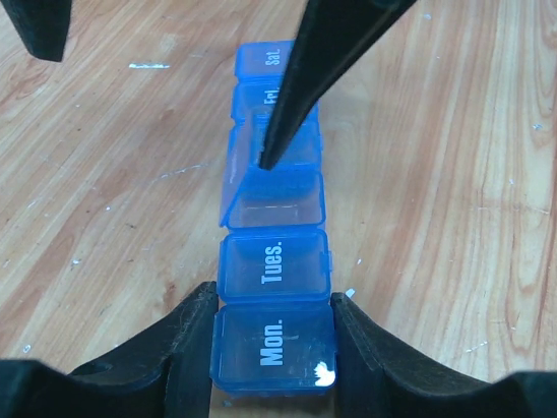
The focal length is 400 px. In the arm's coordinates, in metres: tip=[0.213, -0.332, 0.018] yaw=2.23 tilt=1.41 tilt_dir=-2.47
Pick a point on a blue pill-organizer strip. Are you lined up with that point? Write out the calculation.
Blue pill-organizer strip: at (273, 346)
Going straight down, the gripper lands at: (281, 297)
Error right in the image: about -0.001 m
Error up in the image: about -0.024 m
Image right, in the arm's axes = (cos(yaw), sin(yaw)) = (cos(2.23), sin(2.23)) = (-0.612, 0.790)
Image up, in the arm's axes = (-sin(yaw), cos(yaw)) = (-0.790, -0.612)
Move = error right * image right + error up * image up = -0.001 * (-0.612, 0.790) + (-0.024) * (-0.790, -0.612) = (0.020, 0.014) m
New position = tip + move = (0.213, -0.332) + (0.020, 0.014) = (0.233, -0.318) m
Distance to move = sqrt(0.020^2 + 0.014^2) = 0.024 m
Lined up (within 0.02 m)? 0.024 >= 0.02, so no
